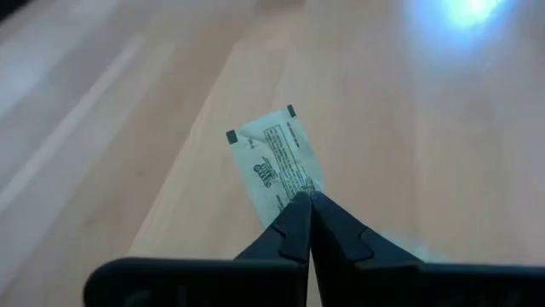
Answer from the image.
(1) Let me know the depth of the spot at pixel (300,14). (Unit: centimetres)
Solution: 27.0
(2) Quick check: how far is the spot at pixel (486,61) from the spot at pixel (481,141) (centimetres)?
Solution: 8.9
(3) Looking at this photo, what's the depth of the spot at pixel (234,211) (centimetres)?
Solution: 15.3
